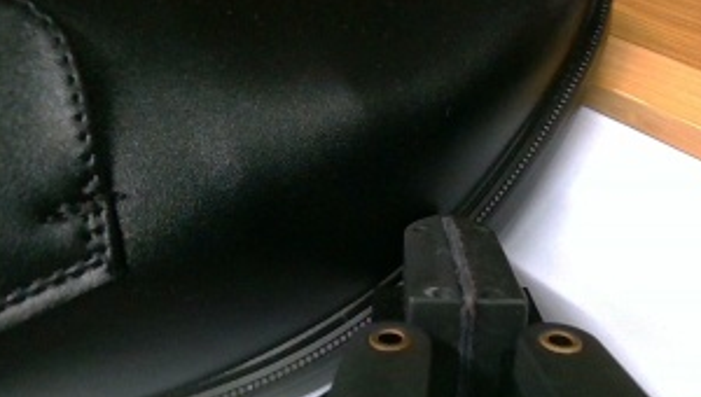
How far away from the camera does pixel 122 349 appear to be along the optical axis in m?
0.111

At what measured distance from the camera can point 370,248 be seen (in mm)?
99

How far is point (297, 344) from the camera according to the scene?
0.098 metres

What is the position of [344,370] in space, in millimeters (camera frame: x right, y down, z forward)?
(-1, 23, 67)

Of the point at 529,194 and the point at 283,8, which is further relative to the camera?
the point at 529,194

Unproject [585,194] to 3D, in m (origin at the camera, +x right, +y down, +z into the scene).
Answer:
(0.063, -0.001, 0.132)

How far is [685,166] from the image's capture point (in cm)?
12.8

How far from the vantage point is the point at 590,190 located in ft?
0.434

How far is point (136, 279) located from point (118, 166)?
2.3cm

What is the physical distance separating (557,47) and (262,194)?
0.077m

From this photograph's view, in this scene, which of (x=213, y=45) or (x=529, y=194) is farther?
(x=529, y=194)

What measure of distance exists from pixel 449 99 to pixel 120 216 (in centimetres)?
6.9

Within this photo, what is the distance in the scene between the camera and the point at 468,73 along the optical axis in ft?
0.328

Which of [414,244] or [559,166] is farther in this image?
[559,166]

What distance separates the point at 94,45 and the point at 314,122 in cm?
5.0

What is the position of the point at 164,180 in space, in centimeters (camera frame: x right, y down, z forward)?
(-3.7, -0.3, 10.7)

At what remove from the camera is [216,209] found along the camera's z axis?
0.108 m

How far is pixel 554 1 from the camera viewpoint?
0.392ft

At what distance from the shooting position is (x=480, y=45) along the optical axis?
104 mm

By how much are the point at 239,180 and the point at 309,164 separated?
1.8cm
